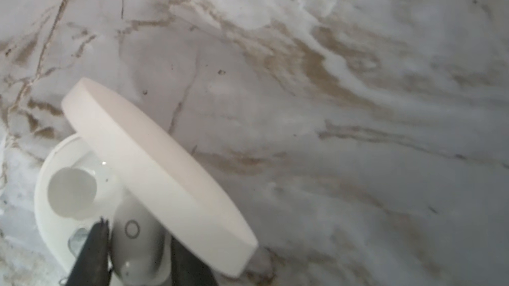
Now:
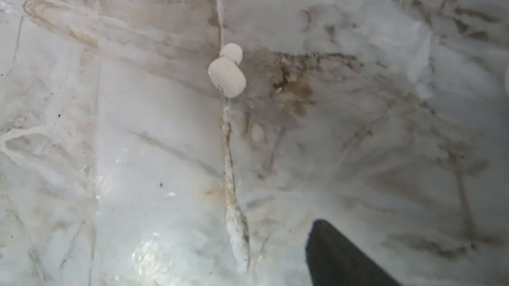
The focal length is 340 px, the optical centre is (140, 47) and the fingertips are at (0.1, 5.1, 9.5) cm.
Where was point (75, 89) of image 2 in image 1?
out of view
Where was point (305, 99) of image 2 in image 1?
out of view
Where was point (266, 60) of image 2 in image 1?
out of view
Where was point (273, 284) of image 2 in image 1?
out of view
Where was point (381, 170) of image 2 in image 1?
out of view
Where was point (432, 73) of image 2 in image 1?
[4, 183]
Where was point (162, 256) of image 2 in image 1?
out of view
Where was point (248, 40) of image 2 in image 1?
out of view
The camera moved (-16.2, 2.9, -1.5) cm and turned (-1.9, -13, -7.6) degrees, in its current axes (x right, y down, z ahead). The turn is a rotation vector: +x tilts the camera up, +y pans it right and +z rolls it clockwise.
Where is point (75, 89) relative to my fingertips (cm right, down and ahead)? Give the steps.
In image 1: out of view, so can't triangulate
Estimated depth ≈ 22.9 cm
Right of the camera ≈ -4.4 cm
Down from the camera ≈ 2.6 cm
Offset = (right, down, depth) - fingertips = (-4.4, 2.6, 22.9) - (0.1, 5.1, 9.5) = (-4.5, -2.5, 13.4) cm
Between the fingers? no
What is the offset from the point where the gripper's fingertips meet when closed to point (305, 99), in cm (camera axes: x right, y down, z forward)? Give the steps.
In image 1: out of view, so can't triangulate
Estimated depth ≈ 17.5 cm
Right of the camera ≈ 8.5 cm
Down from the camera ≈ 2.5 cm
Offset = (right, down, depth) - fingertips = (8.5, 2.5, 17.5) - (0.1, 5.1, 9.5) = (8.4, -2.6, 8.0) cm
Between the fingers? no
